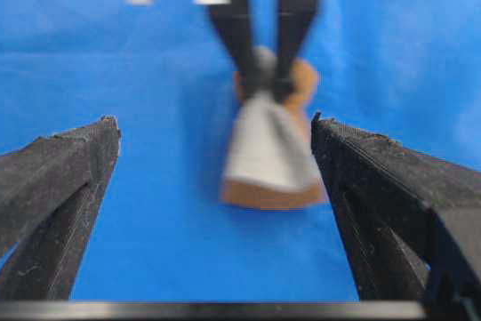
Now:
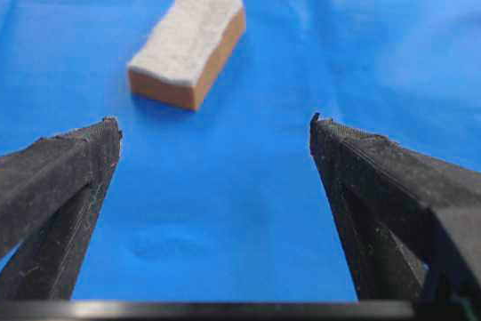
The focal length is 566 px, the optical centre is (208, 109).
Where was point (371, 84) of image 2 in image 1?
hidden
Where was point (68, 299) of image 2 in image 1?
on the gripper
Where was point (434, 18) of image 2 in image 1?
out of view
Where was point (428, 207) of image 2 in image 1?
on the gripper
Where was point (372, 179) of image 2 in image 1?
on the gripper
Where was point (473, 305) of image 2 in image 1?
on the gripper
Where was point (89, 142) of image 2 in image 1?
on the gripper
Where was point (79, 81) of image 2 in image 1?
hidden
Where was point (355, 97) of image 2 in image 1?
hidden
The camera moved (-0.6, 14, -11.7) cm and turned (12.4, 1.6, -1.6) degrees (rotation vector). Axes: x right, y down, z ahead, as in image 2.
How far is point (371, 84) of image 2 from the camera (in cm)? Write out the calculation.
Same point in image 1: hidden, so can't triangulate
Estimated depth ≈ 43.7 cm
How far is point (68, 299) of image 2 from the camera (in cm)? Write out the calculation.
Same point in image 1: it moves with the camera, so can't triangulate
Estimated depth ≈ 13.0 cm
